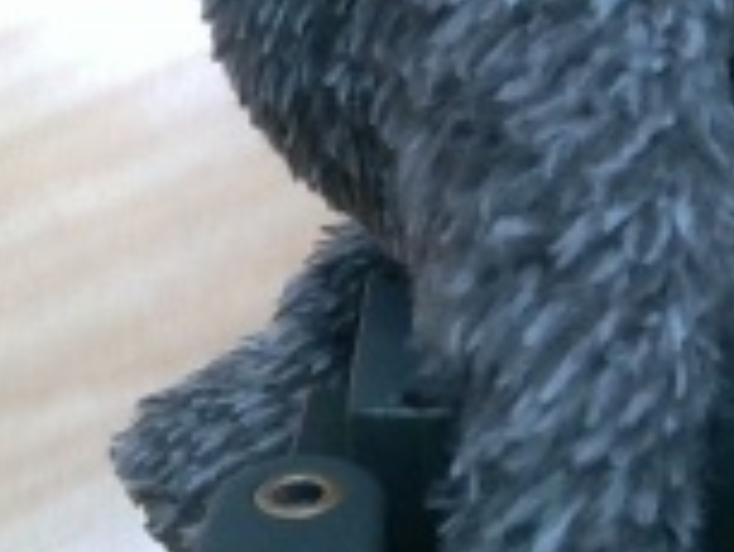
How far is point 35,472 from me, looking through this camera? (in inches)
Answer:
8.5 in
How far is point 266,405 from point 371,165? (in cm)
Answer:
3.9 cm
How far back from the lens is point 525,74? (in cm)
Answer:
8.2 cm
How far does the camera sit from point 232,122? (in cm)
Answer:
26.0 cm
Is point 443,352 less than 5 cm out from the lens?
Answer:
No
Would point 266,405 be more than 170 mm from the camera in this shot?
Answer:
No
